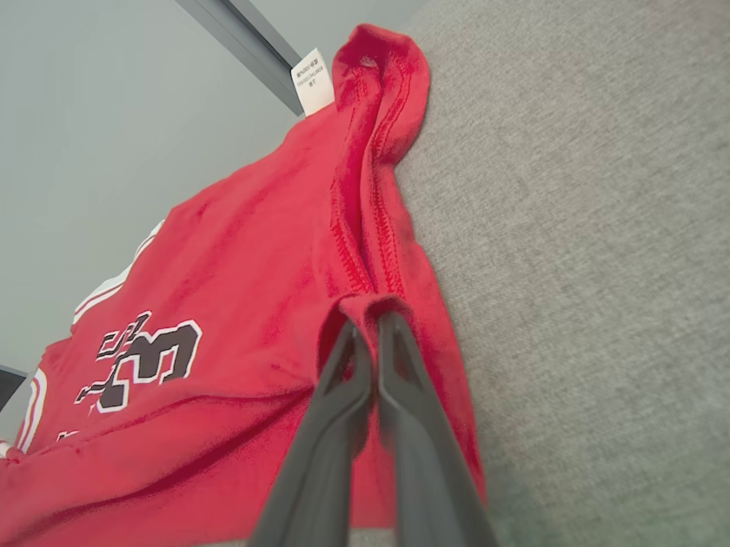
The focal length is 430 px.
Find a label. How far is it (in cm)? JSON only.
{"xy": [310, 70], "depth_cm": 25.7}
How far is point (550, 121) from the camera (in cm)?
14.3
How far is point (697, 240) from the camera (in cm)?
9.7
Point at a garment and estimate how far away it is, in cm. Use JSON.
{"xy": [136, 470], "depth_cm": 17.2}
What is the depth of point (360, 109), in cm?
20.8
